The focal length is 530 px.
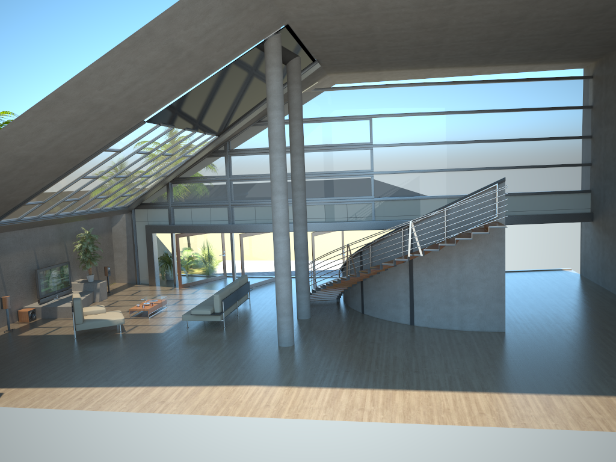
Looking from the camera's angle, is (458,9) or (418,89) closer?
(458,9)

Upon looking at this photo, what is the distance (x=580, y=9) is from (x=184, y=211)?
13.6 meters

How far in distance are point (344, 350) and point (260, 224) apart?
295 inches

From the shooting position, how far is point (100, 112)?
1042 centimetres

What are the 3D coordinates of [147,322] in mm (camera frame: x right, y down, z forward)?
(-4444, 2533, 14731)

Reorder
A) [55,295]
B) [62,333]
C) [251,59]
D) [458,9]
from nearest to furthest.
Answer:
[458,9] < [251,59] < [62,333] < [55,295]

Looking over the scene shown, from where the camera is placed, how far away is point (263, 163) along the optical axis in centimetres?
1831

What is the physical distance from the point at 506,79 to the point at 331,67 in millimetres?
5823

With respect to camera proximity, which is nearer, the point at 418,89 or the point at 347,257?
the point at 347,257

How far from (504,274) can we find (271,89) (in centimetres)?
681

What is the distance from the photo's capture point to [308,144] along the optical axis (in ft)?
58.9

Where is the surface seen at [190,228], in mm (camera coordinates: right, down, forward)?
(-4164, -75, 18987)

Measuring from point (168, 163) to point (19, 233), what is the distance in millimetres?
4770

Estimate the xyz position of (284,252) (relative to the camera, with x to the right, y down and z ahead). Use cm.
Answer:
(-53, 49, 1196)

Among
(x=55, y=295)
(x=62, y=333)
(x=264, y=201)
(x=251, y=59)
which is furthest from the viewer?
(x=264, y=201)

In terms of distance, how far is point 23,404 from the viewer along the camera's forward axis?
953cm

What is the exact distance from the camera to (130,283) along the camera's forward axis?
67.4 ft

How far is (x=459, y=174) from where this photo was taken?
17.7 meters

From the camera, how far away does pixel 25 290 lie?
15.8 m

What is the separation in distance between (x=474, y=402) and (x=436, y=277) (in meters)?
4.46

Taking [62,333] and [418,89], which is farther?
[418,89]

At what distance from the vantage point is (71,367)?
1134cm

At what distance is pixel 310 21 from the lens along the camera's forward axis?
447 inches
